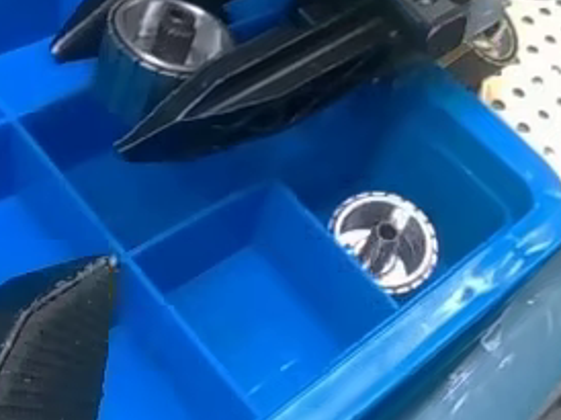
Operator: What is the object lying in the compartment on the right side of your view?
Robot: It is a round, silvery wheel-like part with a dark hole in its center and a notched rim.
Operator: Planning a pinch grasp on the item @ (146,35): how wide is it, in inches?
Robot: 1.4 inches.
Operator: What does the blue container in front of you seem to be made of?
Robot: It seems to be made of glossy plastic.
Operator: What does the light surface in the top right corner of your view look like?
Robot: A white board with rows of holes
